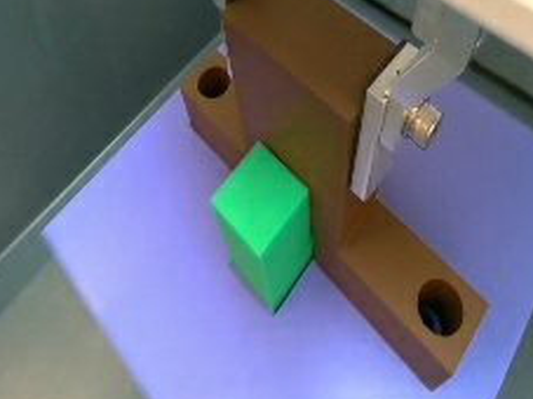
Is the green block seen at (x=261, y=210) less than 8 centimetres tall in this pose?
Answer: No.
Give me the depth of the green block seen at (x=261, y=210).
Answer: 15.2 centimetres.
